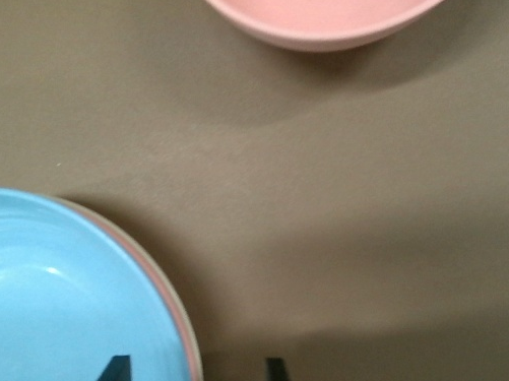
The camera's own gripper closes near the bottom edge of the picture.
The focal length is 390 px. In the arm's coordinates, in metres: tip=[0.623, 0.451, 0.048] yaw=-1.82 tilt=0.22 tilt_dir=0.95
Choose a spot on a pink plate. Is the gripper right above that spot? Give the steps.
Pink plate: pixel (186, 341)
Where the gripper would land: (224, 342)
Offset right in the image ≈ -0.012 m
Offset up in the image ≈ 0.009 m
Image right, in the arm's axes = (cos(yaw), sin(yaw)) = (cos(-1.82), sin(-1.82)) = (-0.247, -0.969)
Image up, in the arm's axes = (-sin(yaw), cos(yaw)) = (0.969, -0.247)
Move = offset right × image right + offset up × image up = -0.012 × (-0.247, -0.969) + 0.009 × (0.969, -0.247) = (0.012, 0.009) m
Goal = tip + move = (0.623, 0.451) + (0.012, 0.009) = (0.635, 0.460) m
Length of the move = √(0.012² + 0.009²) = 0.015 m
Lined up (within 0.02 m)? 0.015 < 0.02, so yes
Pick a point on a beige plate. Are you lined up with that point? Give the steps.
Beige plate: pixel (195, 367)
Where the gripper would land: (224, 342)
Offset right in the image ≈ -0.008 m
Offset up in the image ≈ -0.003 m
Image right, in the arm's axes = (cos(yaw), sin(yaw)) = (cos(-1.82), sin(-1.82)) = (-0.247, -0.969)
Image up, in the arm's axes = (-sin(yaw), cos(yaw)) = (0.969, -0.247)
Move = offset right × image right + offset up × image up = -0.008 × (-0.247, -0.969) + (-0.003) × (0.969, -0.247) = (-0.001, 0.008) m
Goal = tip + move = (0.623, 0.451) + (-0.001, 0.008) = (0.622, 0.459) m
Length of the move = √((-0.001)² + 0.008²) = 0.008 m
Lined up (within 0.02 m)? 0.008 < 0.02, so yes
